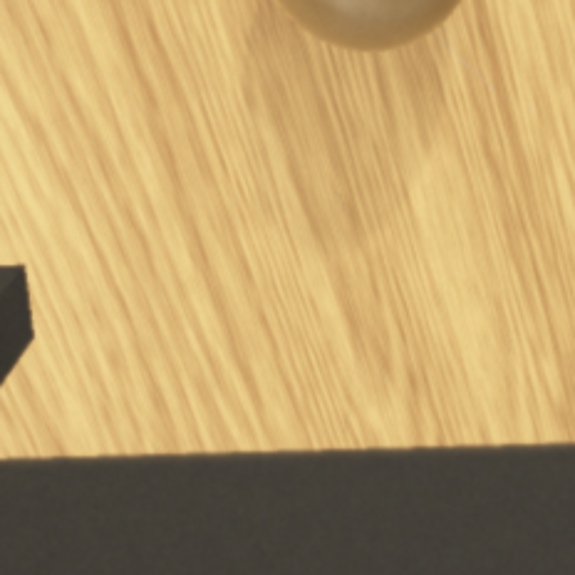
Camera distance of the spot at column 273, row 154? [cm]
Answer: 35.0 cm
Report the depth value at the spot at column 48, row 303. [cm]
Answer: 37.5 cm
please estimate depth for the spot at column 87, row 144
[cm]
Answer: 35.2 cm
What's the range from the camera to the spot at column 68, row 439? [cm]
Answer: 39.5 cm
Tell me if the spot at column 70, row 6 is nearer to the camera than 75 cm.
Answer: Yes
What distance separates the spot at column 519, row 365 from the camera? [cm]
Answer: 37.5 cm
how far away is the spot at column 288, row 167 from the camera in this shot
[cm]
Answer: 35.1 cm
